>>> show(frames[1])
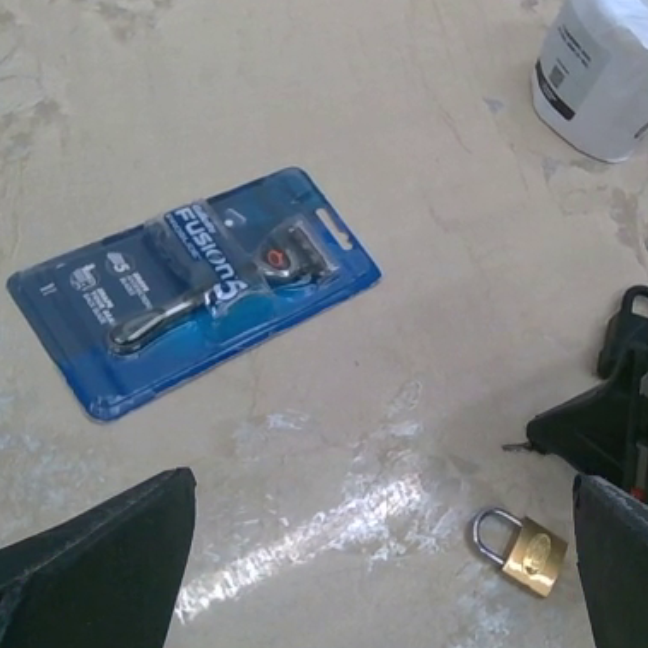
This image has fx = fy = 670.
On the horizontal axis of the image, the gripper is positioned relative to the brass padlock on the left.
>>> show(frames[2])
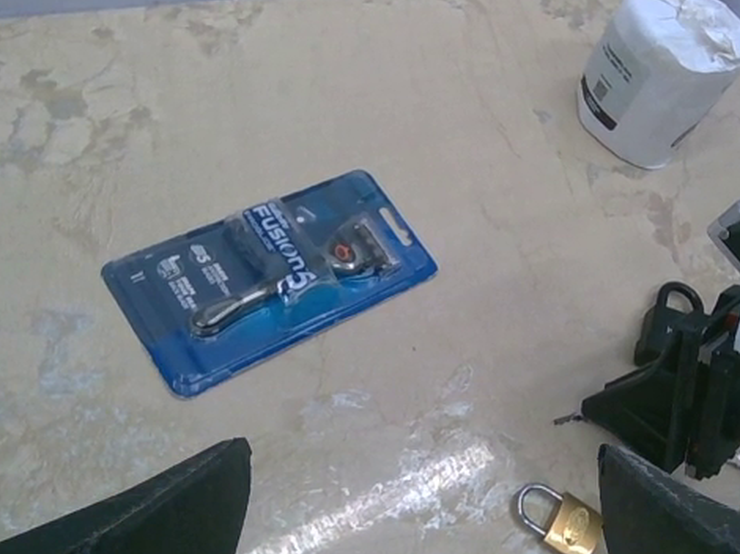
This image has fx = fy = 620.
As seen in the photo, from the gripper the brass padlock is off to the right.
